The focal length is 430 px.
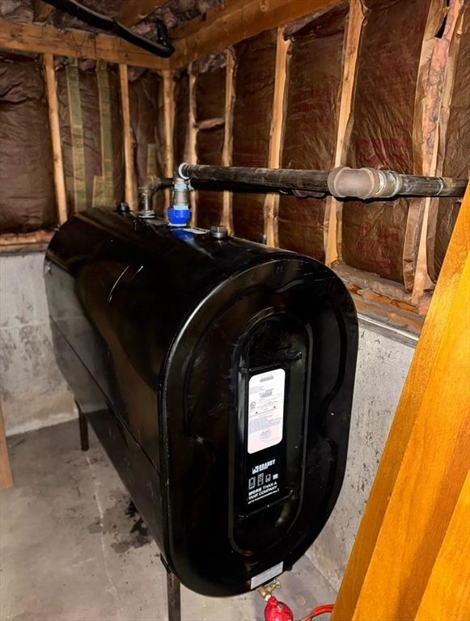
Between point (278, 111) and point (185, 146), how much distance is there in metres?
0.97

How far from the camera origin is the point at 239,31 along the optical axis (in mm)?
2207

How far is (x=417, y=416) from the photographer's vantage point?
40.4 inches

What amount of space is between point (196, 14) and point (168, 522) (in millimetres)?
2630

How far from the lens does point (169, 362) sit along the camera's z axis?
3.82 feet

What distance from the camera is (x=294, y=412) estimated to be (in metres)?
1.52

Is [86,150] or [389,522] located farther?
[86,150]

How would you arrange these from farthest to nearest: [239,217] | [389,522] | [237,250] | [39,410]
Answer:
[39,410]
[239,217]
[237,250]
[389,522]

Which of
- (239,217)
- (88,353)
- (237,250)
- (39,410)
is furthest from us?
(39,410)

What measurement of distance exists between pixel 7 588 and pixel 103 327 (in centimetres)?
135

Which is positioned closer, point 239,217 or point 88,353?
point 88,353

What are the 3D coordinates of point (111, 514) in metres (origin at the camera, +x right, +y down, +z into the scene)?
(-0.68, 1.12, 2.37)

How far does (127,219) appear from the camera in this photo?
198 cm

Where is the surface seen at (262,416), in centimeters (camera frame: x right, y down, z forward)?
(9, 35, 141)

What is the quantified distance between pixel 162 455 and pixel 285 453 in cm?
50

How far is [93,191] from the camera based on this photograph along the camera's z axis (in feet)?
9.57

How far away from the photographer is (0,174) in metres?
2.63

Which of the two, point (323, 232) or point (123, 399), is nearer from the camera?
point (123, 399)

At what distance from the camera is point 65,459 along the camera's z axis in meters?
2.81

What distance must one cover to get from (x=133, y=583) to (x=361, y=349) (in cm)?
149

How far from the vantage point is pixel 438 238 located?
4.77ft

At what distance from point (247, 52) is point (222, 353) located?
1.71 m

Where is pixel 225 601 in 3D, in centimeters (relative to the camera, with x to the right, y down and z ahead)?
(-4, 131, 195)
